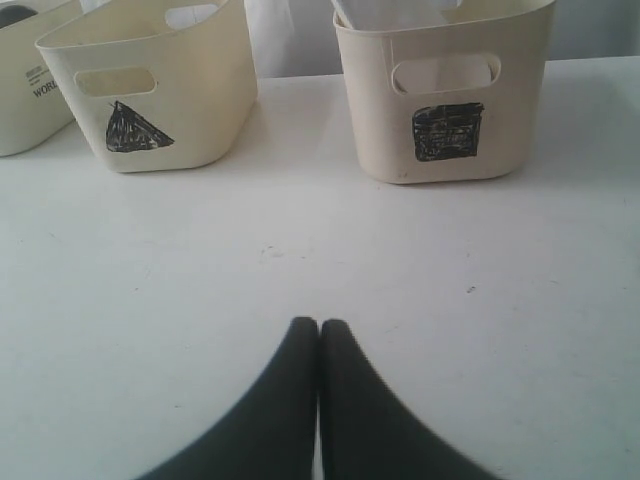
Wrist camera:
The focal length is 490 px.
**Question:** Pick the farther one: the spot at <30, 441> or the spot at <251, 235>.
**Answer:** The spot at <251, 235>.

**Question:** Say which is more distant from the camera: the spot at <359, 258> or the spot at <260, 99>.
**Answer:** The spot at <260, 99>.

**Question:** Given the spot at <198, 64> and the spot at <211, 259>, return the one farther from the camera.
**Answer:** The spot at <198, 64>.

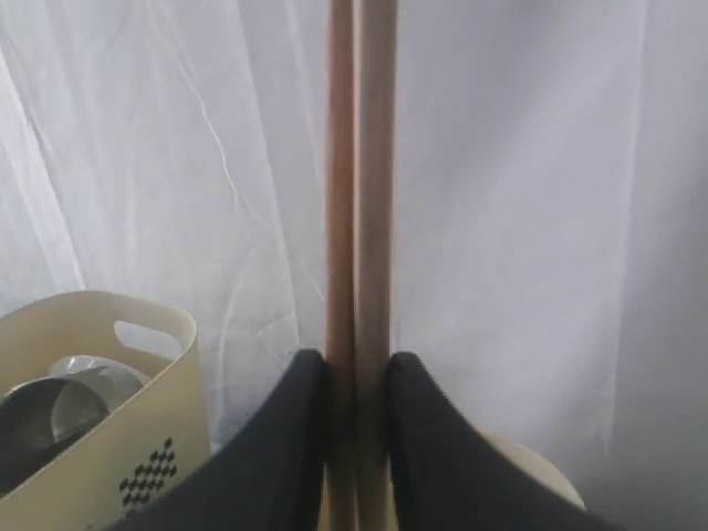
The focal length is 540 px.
**Question:** Pick the farther one: the spot at <278, 377> or the spot at <346, 474>.
**Answer:** The spot at <278, 377>.

**Question:** Say which is more distant from the camera: the spot at <591, 190> or the spot at <319, 294>.
**Answer:** The spot at <319, 294>.

**Question:** Given the spot at <197, 377> and the spot at <322, 423>, return the one farther from the camera.
**Answer:** The spot at <197, 377>.

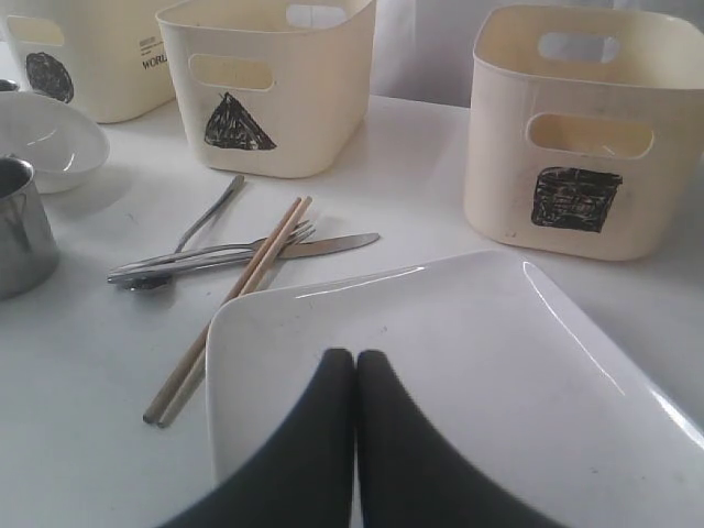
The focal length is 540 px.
**Question:** Pick the farther one: the spot at <527, 63> or the spot at <583, 484>.
**Answer:** The spot at <527, 63>.

**Question:** Say which is more distant from the camera: the spot at <640, 481> or the spot at <132, 308>.
**Answer:** The spot at <132, 308>.

**Question:** Given the spot at <486, 103> and the spot at <449, 151>, return the one farther from the camera.
**Answer:** The spot at <449, 151>.

